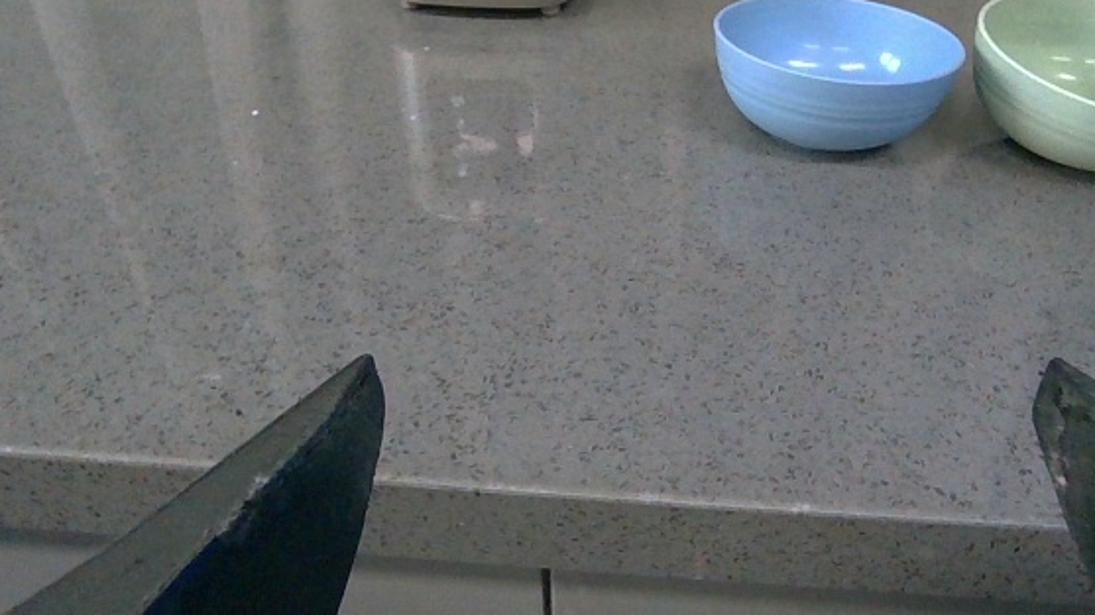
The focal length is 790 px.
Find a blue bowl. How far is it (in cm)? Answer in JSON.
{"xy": [832, 52], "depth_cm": 47.6}
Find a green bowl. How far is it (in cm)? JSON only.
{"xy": [1042, 48], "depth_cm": 47.1}
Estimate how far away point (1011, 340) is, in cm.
30.2
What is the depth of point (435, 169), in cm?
39.6
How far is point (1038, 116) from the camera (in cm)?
39.1
